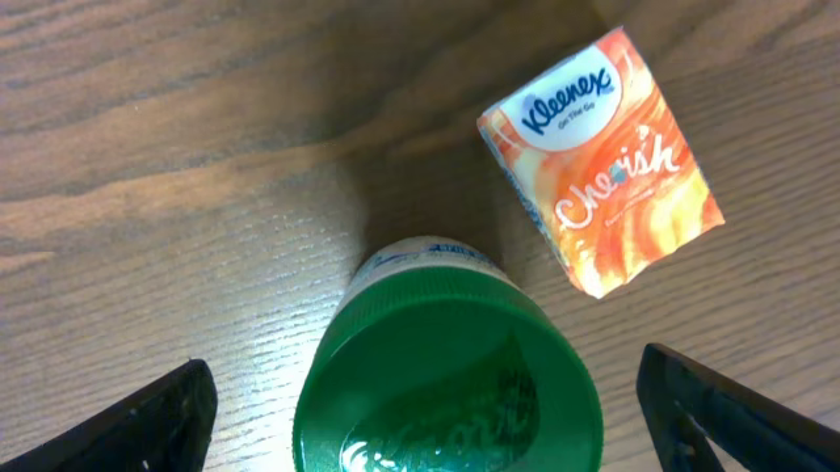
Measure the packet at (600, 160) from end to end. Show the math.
Actual size ≈ 7.2 cm
Endpoints: (546, 70), (659, 258)
Size in the image = sqrt((659 - 546)^2 + (258 - 70)^2) = 219 px
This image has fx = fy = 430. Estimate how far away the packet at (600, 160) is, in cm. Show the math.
Depth = focal length * actual size / size in the image = 430 * 7.2 / 219 = 14.1 cm
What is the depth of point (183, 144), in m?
0.162
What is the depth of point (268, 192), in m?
0.165
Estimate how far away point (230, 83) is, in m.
0.160
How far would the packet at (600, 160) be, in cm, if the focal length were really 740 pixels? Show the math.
Depth = focal length * actual size / size in the image = 740 * 7.2 / 219 = 24.3 cm
